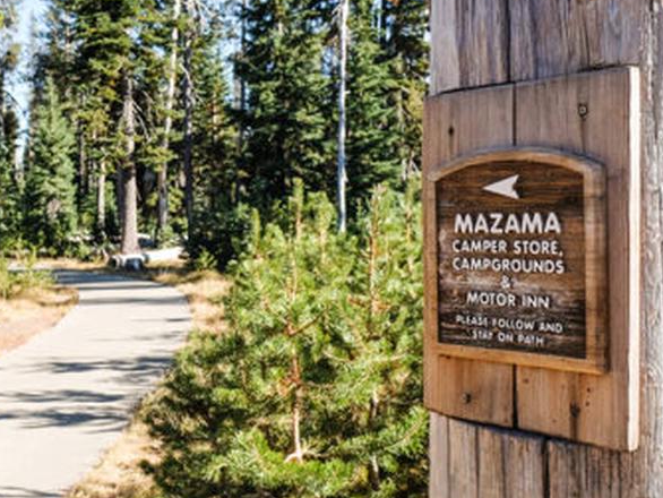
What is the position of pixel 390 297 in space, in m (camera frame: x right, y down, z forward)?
(0.31, 0.25, 3.97)

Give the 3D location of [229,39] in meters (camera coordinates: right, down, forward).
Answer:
(-4.33, -8.88, 32.28)

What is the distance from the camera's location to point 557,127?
1.43 meters

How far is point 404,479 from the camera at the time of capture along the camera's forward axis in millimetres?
3827

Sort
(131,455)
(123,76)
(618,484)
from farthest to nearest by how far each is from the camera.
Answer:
(123,76)
(131,455)
(618,484)

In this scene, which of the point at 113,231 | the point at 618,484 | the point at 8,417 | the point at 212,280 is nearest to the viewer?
the point at 618,484

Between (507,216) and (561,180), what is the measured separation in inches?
4.9

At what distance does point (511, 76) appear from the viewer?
151 cm

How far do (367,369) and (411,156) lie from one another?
2512cm

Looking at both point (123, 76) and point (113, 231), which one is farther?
point (113, 231)

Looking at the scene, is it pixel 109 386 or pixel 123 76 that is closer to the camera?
pixel 109 386

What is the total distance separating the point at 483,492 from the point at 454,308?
38 cm

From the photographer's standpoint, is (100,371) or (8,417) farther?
(100,371)

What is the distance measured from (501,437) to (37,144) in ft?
129

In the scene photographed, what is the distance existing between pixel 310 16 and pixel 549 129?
24023 millimetres

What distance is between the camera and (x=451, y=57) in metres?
1.61

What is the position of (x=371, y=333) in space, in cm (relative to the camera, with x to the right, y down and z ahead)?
(20, 43, 387)

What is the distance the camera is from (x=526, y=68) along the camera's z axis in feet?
4.88

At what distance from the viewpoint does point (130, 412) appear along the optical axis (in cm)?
826

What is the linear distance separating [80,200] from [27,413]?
3508 cm

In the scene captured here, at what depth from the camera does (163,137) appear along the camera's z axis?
27356mm

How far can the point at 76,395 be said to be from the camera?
911 centimetres

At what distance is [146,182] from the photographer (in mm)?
44241
